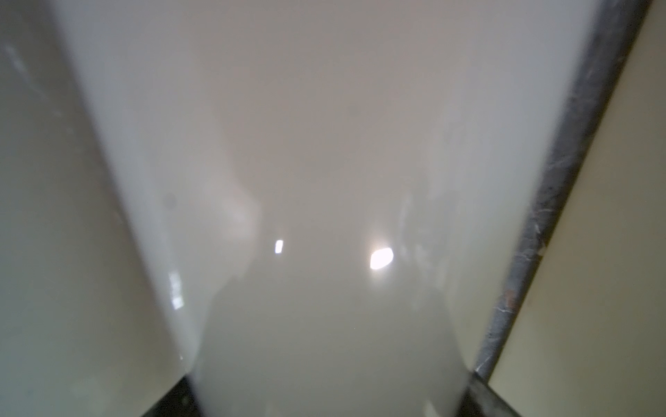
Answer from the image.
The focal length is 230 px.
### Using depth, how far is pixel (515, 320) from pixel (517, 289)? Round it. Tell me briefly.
~2 centimeters

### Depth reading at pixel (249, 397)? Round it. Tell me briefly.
Roughly 7 centimeters.

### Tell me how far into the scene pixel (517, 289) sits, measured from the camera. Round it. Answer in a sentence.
Its depth is about 10 centimeters.

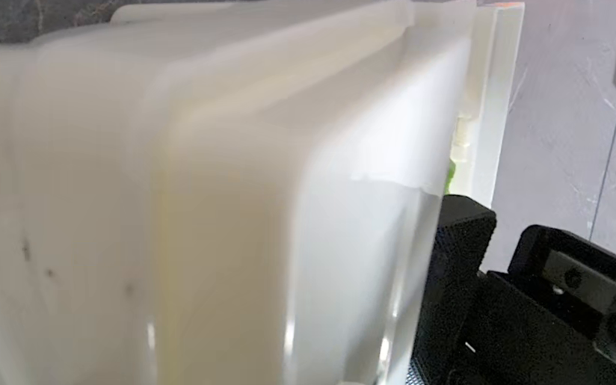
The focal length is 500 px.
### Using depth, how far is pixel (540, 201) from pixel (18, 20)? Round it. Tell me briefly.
~71 centimeters

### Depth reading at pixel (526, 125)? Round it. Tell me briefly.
Roughly 70 centimeters.

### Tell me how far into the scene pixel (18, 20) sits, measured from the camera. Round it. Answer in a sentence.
Its depth is about 11 centimeters.

